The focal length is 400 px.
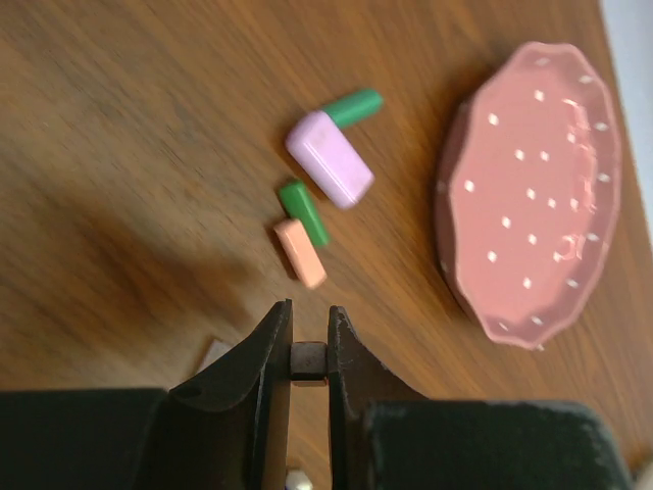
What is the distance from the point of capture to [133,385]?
154 mm

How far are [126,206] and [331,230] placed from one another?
9.1cm

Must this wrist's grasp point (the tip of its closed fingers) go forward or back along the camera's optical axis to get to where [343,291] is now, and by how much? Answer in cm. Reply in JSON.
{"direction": "forward", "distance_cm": 5.6}

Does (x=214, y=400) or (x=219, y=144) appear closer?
(x=214, y=400)

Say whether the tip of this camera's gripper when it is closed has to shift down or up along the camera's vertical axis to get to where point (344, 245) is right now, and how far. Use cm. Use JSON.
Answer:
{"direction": "up", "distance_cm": 2.6}

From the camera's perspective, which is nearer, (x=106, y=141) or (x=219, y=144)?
(x=106, y=141)

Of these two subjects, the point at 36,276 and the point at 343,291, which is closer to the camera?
the point at 36,276

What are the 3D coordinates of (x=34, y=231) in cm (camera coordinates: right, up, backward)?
(-9.9, 0.6, -13.1)

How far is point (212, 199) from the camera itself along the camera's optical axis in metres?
0.162

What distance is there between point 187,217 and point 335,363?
0.315ft

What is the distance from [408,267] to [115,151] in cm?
15.6

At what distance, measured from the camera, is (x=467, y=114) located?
0.210 m

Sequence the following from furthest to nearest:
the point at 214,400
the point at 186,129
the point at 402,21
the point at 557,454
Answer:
the point at 402,21
the point at 186,129
the point at 214,400
the point at 557,454

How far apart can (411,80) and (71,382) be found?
8.10 inches

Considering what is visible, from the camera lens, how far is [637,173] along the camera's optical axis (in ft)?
1.264

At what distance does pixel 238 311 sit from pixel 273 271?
0.078ft

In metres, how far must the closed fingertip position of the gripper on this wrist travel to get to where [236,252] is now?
0.046

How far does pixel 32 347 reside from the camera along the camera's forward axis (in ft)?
0.441

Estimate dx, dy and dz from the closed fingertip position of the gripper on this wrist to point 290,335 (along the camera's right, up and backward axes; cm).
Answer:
(-0.5, -0.2, 2.6)

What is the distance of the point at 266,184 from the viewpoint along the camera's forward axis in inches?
6.83

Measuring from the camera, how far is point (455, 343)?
0.261 metres

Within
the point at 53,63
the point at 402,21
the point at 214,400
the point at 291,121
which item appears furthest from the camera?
the point at 402,21

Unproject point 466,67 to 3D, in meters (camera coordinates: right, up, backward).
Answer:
(0.079, 0.106, -0.233)

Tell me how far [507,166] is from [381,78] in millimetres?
106

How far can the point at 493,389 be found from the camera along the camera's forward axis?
0.293m

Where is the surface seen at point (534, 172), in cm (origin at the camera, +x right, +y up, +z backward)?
(13.7, 5.2, -26.8)

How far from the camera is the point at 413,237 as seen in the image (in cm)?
22.7
